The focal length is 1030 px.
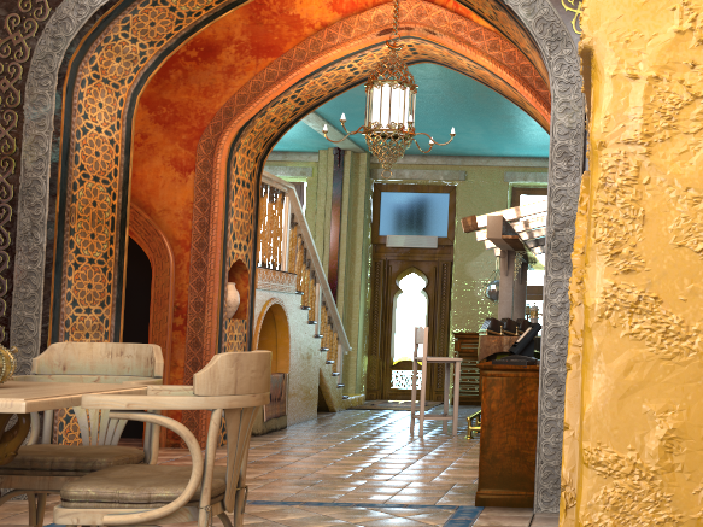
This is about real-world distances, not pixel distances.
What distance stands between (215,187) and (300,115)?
1.57 metres

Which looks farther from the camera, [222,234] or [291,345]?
[291,345]

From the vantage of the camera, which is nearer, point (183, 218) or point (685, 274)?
point (685, 274)

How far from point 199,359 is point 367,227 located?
8.10 m

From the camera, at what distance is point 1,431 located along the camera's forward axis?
435cm

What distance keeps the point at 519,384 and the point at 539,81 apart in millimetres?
4315

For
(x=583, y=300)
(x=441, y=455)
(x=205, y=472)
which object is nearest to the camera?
(x=583, y=300)

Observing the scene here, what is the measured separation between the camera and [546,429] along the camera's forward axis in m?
7.16

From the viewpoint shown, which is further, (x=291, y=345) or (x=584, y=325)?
(x=291, y=345)

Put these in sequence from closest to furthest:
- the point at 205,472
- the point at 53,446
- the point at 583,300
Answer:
the point at 583,300, the point at 205,472, the point at 53,446

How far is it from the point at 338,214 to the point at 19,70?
10.4 metres

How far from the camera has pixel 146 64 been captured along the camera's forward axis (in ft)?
30.2

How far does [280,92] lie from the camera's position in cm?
1130

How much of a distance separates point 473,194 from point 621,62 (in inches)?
672

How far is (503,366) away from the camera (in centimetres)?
739

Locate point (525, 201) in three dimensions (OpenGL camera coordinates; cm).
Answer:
(309, 112, -1848)

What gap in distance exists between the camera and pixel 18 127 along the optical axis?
8361mm

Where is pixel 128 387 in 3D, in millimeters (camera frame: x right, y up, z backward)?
(-886, -523, -4614)

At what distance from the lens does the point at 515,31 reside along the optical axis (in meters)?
8.06

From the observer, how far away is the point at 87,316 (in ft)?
28.6

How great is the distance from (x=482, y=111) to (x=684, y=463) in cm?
1356

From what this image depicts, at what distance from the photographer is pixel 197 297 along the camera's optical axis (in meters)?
11.3

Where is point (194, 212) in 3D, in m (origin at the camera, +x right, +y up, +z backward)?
(-1.56, 0.52, -11.41)
